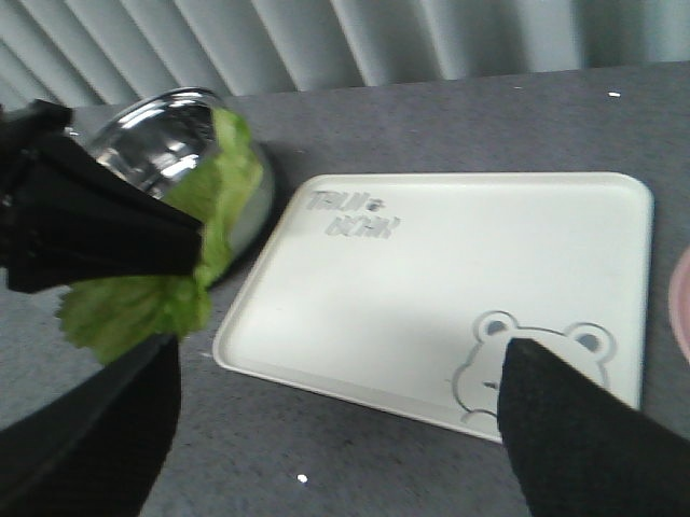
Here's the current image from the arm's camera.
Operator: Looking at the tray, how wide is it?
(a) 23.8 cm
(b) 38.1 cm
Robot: (b)
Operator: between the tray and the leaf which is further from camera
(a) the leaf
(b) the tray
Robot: (b)
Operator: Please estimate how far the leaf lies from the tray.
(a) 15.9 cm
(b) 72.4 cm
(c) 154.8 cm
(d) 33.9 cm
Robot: (d)
